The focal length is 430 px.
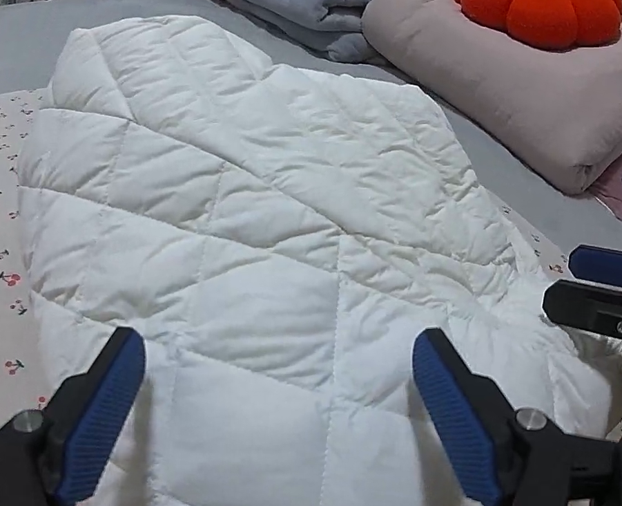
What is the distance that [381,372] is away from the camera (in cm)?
11.8

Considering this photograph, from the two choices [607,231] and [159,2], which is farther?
[159,2]

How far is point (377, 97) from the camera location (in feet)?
0.66

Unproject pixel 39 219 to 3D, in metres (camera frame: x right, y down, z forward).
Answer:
(-0.112, -0.013, 0.149)

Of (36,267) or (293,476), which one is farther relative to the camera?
(36,267)

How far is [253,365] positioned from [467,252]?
0.10 m

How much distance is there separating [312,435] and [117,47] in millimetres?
190

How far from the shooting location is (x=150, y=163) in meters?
0.14

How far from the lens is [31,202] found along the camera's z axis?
6.13 inches

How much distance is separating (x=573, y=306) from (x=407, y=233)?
0.09 metres

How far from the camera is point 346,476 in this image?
0.329 feet

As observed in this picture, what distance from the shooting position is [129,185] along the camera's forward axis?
5.59 inches

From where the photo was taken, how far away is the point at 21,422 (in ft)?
0.21

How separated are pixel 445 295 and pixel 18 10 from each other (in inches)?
47.36

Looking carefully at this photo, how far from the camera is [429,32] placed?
2.136 ft

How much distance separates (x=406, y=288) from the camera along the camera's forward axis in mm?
142

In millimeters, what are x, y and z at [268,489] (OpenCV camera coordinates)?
(-10, 61, 96)

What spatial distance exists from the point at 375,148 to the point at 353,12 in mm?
697

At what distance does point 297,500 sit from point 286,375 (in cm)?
3.6

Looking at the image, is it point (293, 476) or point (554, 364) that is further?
point (554, 364)

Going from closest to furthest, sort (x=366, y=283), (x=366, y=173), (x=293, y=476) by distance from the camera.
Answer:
(x=293, y=476)
(x=366, y=283)
(x=366, y=173)

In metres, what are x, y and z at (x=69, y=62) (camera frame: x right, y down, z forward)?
(-0.122, -0.096, 0.173)

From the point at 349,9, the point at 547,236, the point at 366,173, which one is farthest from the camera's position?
the point at 349,9
